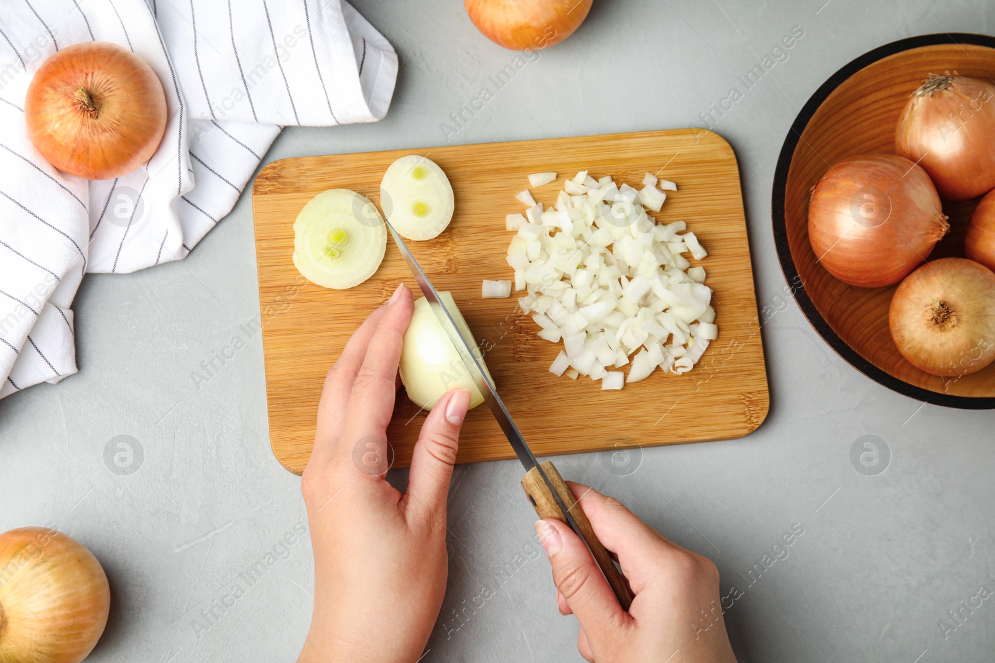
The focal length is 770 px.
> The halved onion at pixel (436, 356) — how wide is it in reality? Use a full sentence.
To fit around the halved onion at pixel (436, 356), the fingers should spread 6.3 cm.
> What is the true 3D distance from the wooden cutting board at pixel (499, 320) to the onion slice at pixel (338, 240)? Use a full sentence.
The onion slice at pixel (338, 240) lies at a distance from the wooden cutting board at pixel (499, 320) of about 10.9 cm.
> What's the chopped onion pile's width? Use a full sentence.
The chopped onion pile is approximately 11.1 cm in width.
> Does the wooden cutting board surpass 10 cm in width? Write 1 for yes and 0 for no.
1
